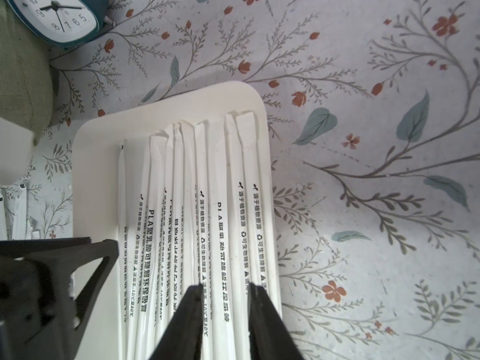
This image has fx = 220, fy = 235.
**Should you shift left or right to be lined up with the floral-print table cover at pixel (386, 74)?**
Right

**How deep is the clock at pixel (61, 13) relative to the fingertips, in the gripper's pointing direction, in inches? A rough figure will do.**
Approx. 8 inches

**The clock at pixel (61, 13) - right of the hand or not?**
Nope

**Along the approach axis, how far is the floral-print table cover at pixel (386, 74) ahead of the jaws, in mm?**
Approx. 105 millimetres

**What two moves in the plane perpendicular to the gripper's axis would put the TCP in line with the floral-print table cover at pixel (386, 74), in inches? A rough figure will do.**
4 inches right / 3 inches up

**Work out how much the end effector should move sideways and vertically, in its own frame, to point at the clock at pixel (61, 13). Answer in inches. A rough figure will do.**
7 inches left / 5 inches up

